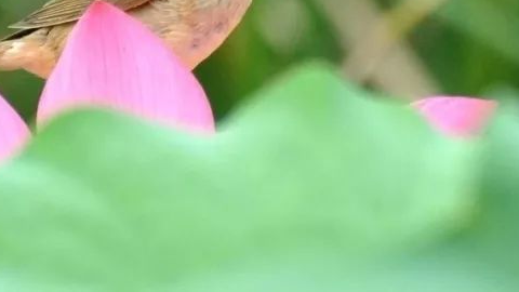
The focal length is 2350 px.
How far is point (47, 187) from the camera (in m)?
0.709
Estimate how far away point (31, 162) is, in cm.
71.6
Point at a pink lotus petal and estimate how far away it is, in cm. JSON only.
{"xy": [123, 73], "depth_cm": 81.7}
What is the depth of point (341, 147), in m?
0.697
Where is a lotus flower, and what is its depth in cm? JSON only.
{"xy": [82, 80], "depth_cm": 81.2}
